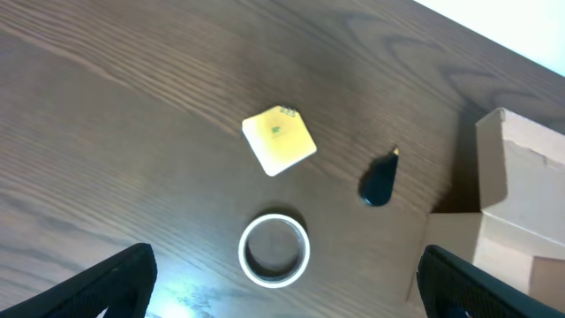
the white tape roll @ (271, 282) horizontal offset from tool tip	0.016 m to the left
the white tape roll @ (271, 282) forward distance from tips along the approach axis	0.184 m
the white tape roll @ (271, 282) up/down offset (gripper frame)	0.224 m down
